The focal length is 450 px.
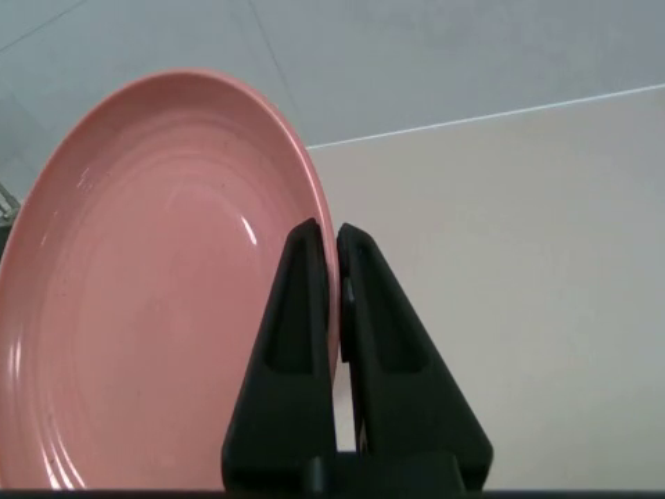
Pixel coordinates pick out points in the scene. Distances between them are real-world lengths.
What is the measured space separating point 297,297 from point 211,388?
0.225ft

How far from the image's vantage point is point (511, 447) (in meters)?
0.331

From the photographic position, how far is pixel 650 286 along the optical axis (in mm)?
390

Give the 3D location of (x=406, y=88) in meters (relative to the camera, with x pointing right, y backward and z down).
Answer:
(0.116, -0.732, -0.259)

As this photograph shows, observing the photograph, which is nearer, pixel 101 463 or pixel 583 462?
pixel 101 463

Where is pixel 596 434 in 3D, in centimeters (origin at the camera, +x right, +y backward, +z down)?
(17.9, -31.9, 12.6)

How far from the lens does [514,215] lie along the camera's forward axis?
20.18 inches

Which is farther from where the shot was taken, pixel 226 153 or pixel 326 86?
pixel 326 86

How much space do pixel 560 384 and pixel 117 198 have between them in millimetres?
338

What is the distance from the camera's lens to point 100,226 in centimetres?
17.5

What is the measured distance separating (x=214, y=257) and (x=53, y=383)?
86mm

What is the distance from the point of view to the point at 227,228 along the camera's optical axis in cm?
15.1

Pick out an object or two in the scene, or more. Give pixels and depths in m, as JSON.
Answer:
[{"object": "plate", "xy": [148, 277], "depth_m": 0.164}]

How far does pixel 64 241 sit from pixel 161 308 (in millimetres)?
57

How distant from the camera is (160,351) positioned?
15.7 centimetres

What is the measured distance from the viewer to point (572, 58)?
0.629 meters

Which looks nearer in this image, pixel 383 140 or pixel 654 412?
pixel 654 412

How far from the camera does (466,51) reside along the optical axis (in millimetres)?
664
